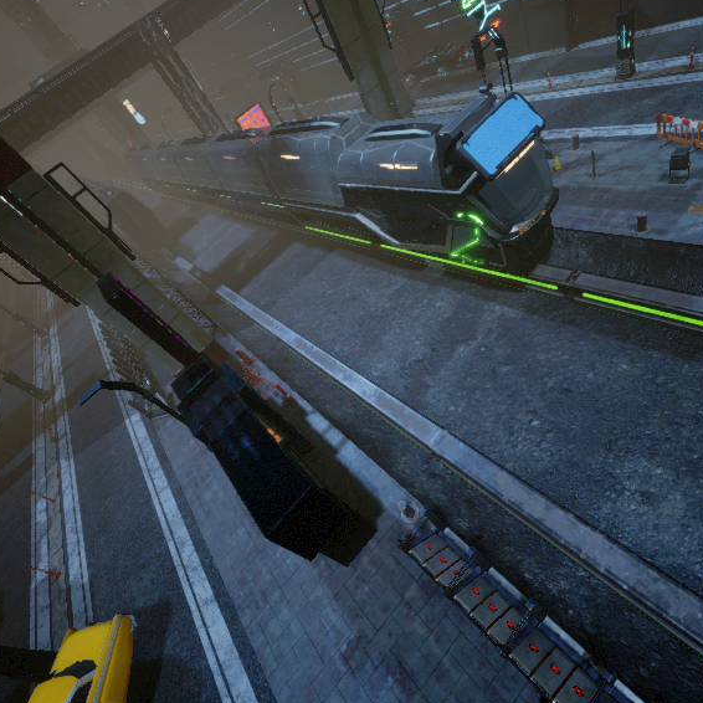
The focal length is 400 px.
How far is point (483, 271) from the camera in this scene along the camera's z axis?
15.0m

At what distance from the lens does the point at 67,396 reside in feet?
76.4

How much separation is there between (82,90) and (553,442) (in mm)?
35428

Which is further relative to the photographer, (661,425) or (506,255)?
(506,255)

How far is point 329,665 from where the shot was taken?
834 cm

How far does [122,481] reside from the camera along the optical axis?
15729 mm

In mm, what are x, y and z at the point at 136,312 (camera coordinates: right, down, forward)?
(-6049, -1105, 11324)

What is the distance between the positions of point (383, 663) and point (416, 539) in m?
2.39

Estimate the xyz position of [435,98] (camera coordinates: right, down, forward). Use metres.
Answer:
(5.71, -17.13, 26.68)

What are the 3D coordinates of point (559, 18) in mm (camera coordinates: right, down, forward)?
(11590, -18544, 21709)

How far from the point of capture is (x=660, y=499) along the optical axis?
8339mm

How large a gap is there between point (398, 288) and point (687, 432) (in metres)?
11.0

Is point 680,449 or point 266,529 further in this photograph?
point 680,449

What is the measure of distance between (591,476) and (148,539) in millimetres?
13196

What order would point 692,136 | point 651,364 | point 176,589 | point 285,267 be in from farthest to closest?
point 285,267, point 692,136, point 176,589, point 651,364

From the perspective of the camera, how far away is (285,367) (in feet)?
54.9

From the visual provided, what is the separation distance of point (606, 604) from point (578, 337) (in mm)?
6920

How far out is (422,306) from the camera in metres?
15.7

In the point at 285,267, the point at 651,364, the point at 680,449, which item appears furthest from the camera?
the point at 285,267

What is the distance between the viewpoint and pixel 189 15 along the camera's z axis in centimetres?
2912

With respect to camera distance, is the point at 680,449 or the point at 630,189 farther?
the point at 630,189

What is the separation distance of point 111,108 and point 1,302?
1141 inches

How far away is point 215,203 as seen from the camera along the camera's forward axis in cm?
3347
